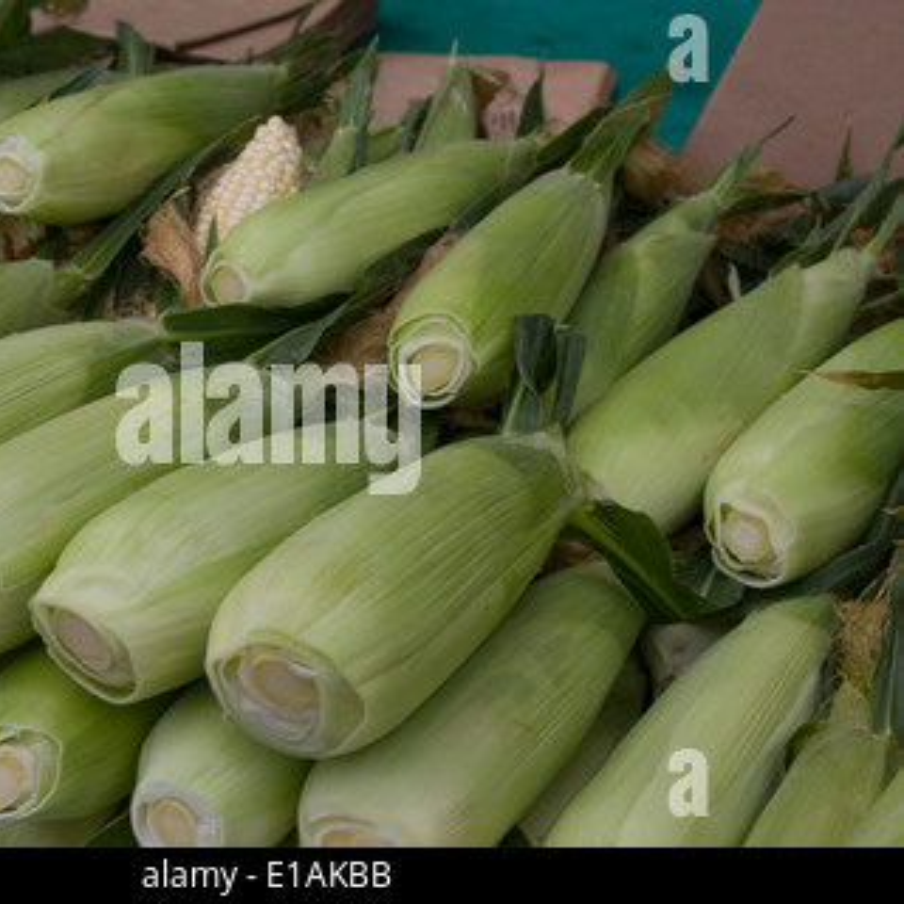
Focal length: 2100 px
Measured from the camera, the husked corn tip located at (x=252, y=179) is 104cm away.
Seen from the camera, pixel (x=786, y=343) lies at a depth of 92cm.
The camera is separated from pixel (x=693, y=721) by 81cm.
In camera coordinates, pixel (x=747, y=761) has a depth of 80cm.
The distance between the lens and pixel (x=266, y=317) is 95cm.
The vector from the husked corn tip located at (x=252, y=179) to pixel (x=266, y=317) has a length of 12cm.
